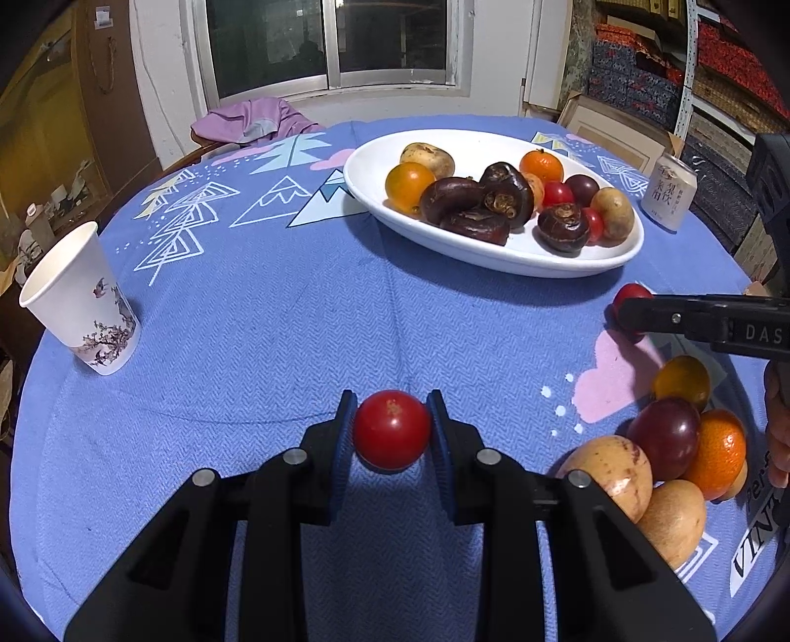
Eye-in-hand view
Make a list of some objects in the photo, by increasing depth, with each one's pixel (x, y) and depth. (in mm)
- brown potato: [622, 469], 74 mm
- dark brown water chestnut: [482, 224], 159 mm
- brown potato: [616, 212], 166 mm
- dark brown water chestnut: [444, 196], 169 mm
- dark brown water chestnut: [563, 227], 172 mm
- yellow-orange tomato: [406, 182], 190 mm
- brown potato: [440, 163], 215 mm
- yellow-orange tomato: [540, 163], 229 mm
- white oval plate: [366, 171], 232 mm
- purple cloth: [245, 122], 731 mm

